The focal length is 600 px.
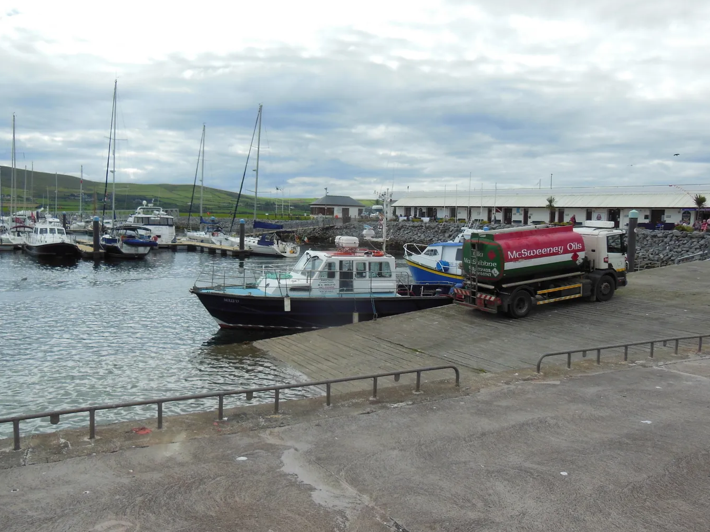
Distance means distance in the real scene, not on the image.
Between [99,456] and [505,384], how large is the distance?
7.67 metres

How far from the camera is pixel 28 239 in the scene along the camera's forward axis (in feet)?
203

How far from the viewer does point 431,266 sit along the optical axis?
27921mm

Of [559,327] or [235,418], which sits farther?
[559,327]

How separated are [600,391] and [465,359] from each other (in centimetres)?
519

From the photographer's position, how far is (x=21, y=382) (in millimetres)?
17276

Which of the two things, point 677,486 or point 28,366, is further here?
point 28,366

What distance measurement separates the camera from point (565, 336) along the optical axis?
18473 millimetres

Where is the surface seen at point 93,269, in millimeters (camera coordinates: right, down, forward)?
(-21935, 272, 49446)

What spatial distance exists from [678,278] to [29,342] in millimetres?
27503

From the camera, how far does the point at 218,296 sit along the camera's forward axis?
75.4ft

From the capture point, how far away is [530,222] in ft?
243

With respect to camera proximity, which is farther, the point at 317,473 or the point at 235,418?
the point at 235,418

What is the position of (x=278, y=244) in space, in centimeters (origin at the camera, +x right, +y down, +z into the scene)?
(-885, -249, 6883)

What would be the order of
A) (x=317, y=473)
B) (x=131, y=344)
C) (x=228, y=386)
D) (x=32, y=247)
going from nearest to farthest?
(x=317, y=473)
(x=228, y=386)
(x=131, y=344)
(x=32, y=247)

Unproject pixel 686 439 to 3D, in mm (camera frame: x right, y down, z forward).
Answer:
(4824, 2537, 8790)

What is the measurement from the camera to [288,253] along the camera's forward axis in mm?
67107

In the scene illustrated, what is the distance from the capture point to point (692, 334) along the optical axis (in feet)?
60.0

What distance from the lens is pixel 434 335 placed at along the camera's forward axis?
62.9 feet

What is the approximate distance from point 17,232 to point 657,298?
70.1m

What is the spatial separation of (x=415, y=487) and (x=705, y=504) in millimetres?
3199

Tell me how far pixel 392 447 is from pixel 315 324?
14.9m

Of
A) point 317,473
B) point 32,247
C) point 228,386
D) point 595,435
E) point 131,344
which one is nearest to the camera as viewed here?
point 317,473
